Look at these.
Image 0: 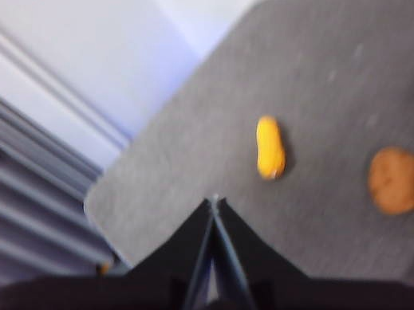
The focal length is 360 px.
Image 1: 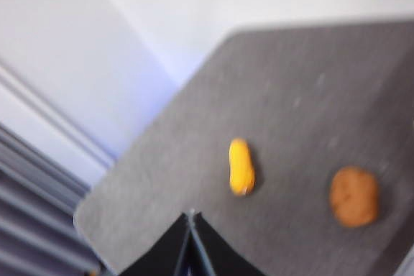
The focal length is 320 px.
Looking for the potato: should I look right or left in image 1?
right
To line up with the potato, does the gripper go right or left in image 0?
right
